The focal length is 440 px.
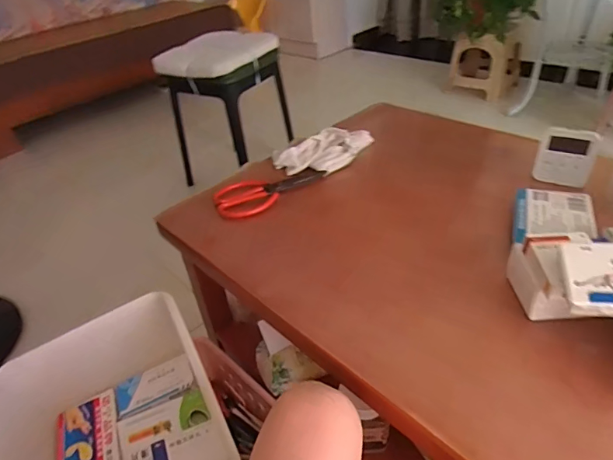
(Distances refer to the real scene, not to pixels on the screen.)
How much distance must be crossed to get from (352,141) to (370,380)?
1.633ft

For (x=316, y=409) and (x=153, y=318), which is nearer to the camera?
(x=316, y=409)

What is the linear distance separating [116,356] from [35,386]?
11.9 cm

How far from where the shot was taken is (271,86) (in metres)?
1.454

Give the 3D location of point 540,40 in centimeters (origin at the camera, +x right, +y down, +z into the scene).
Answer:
(104.1, -84.6, 199.0)

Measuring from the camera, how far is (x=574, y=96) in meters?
1.882

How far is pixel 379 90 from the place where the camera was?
215.5cm

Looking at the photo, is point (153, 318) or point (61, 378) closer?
point (61, 378)

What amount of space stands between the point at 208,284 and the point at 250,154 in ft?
2.358

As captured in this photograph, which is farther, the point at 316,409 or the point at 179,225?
the point at 179,225

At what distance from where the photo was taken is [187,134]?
58.82 inches

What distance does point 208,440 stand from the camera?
1.950 feet

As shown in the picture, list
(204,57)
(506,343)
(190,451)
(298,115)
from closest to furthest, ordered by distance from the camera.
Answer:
1. (506,343)
2. (190,451)
3. (204,57)
4. (298,115)

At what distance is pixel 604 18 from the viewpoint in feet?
5.575

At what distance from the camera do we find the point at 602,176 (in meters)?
0.654

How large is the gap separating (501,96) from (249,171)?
63.12 inches

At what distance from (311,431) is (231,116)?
4.009 ft

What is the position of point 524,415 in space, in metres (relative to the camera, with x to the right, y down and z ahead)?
(0.199, 0.169, 0.406)

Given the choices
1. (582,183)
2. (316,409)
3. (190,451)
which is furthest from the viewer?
(582,183)

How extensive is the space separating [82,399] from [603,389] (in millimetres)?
701

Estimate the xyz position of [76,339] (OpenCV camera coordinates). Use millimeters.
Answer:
(-337, 160, 632)

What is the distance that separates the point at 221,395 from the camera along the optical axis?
85.5cm

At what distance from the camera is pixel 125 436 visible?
0.661m
